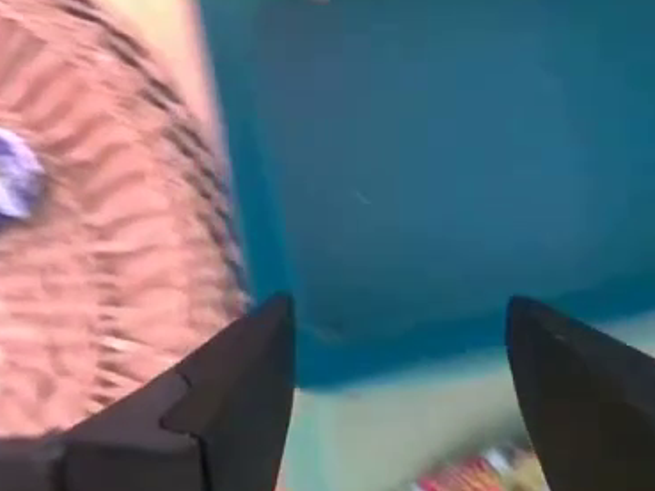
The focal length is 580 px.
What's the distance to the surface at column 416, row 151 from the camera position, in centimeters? About 26.1 cm from the camera.
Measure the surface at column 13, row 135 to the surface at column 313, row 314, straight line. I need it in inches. My estimate is 6.1 in.
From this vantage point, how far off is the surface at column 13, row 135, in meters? Roughly 0.253 m from the viewpoint.
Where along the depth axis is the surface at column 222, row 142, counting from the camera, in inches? Around 9.0 in.
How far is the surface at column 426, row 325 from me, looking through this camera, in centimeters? Looks like 25.4 cm.
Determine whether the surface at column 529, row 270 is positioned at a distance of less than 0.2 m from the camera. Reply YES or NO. NO
